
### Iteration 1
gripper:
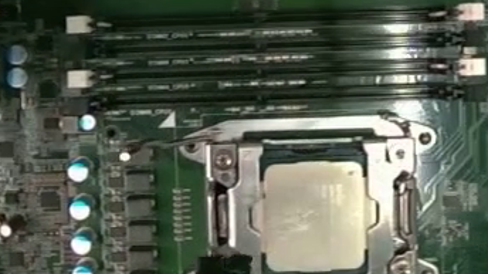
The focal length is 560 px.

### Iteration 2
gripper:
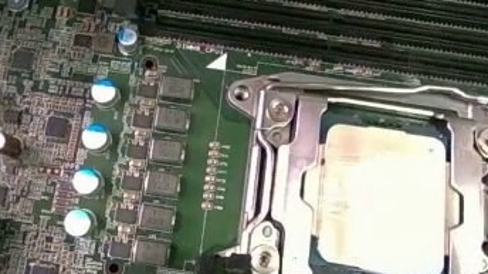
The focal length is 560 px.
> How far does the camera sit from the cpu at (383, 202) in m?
About 0.174 m
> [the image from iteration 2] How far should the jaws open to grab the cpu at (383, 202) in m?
About 0.045 m
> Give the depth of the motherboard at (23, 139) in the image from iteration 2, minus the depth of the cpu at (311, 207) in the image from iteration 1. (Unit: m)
-0.036 m
